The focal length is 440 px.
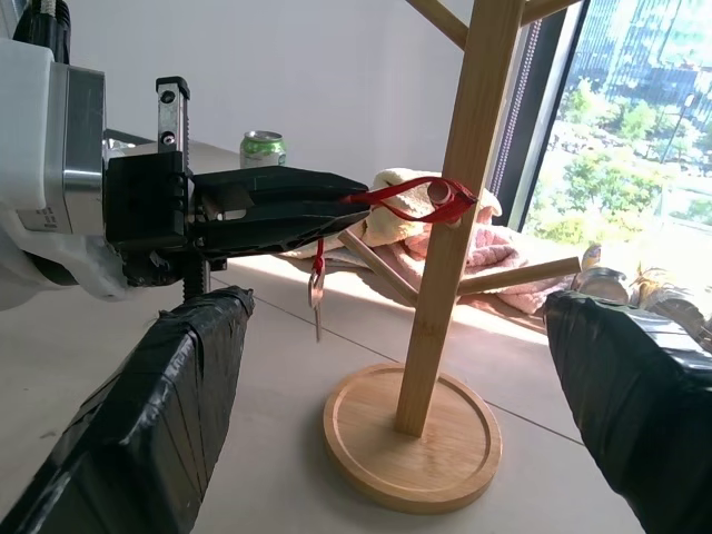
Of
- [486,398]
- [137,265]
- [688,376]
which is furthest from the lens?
[486,398]

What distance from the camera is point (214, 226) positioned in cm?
17.3

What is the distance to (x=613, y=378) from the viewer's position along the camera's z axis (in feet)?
0.24

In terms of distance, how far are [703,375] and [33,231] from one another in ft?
0.55

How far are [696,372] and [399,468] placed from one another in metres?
0.23

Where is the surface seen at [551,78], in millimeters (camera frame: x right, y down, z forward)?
(351, -325, 748)

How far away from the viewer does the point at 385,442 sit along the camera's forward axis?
0.28 m

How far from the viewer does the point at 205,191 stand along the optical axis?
0.574ft

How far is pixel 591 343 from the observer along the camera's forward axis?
8.1 cm

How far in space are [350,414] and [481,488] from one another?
93 mm

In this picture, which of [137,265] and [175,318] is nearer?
[175,318]

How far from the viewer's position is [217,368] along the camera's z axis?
0.261 feet

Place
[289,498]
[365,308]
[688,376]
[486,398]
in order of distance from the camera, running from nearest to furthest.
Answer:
1. [688,376]
2. [289,498]
3. [486,398]
4. [365,308]

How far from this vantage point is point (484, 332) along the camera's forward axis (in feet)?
1.43

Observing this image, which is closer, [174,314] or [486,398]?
[174,314]

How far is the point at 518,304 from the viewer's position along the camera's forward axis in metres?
0.47

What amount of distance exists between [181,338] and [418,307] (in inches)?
7.45

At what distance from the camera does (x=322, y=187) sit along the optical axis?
7.12 inches

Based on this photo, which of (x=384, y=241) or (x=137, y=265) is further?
(x=384, y=241)

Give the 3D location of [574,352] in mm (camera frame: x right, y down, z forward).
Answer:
(46, 17, 87)

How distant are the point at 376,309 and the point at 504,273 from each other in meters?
0.24

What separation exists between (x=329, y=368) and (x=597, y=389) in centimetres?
29.2

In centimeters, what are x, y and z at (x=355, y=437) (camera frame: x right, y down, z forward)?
(0.5, 11.0, 28.2)
